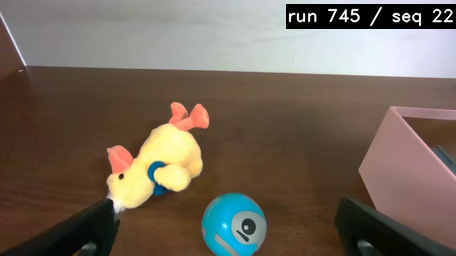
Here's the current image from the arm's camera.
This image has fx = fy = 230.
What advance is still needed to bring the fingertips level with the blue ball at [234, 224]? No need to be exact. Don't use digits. Sixty-three millimetres
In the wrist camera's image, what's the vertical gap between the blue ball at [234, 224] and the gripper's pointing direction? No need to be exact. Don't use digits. Eighty millimetres down
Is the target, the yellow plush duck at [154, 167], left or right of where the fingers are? Left
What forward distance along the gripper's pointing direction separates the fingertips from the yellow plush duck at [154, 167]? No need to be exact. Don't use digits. One hundred thirty-three millimetres
